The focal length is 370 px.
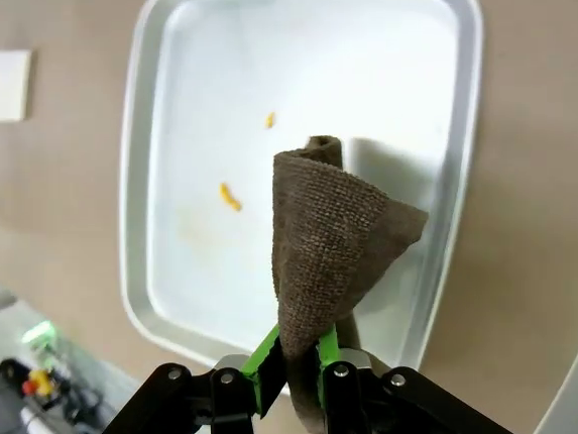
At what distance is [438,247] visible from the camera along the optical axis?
0.813 feet

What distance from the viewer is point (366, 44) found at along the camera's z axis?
25.0 centimetres

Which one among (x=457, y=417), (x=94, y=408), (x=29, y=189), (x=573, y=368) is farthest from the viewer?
(x=94, y=408)

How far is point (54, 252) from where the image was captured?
46.2 centimetres

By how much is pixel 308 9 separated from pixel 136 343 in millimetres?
413

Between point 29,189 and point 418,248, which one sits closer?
point 418,248

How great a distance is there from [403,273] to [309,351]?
0.170 meters

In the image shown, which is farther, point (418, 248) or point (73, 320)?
point (73, 320)

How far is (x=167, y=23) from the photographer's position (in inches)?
12.30

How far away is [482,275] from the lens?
9.64 inches

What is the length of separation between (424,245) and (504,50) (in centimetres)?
15.7

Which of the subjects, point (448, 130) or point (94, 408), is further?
point (94, 408)

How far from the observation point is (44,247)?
474 millimetres

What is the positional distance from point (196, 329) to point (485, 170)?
305 millimetres

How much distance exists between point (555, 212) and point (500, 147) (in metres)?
0.063

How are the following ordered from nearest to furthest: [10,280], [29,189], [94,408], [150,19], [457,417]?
1. [457,417]
2. [150,19]
3. [29,189]
4. [10,280]
5. [94,408]

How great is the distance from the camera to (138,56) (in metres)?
0.307

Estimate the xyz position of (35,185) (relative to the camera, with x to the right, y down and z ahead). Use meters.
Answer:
(-0.380, -0.049, 0.459)

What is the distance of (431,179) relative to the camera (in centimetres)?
24.9

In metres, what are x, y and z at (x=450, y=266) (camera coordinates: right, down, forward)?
(0.120, 0.037, 0.254)

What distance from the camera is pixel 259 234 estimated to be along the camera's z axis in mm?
313

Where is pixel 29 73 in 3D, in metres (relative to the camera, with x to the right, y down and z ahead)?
(-0.394, -0.220, 0.429)

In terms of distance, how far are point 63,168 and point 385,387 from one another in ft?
1.566
